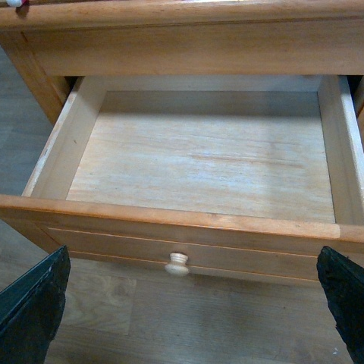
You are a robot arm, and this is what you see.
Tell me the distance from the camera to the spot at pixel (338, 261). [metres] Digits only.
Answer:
0.09
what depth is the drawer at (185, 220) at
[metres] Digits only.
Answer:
0.24
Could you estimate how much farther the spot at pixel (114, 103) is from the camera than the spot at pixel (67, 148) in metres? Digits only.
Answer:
0.09
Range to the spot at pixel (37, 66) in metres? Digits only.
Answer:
0.36
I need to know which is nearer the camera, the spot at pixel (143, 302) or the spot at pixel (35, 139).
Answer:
spot at pixel (143, 302)
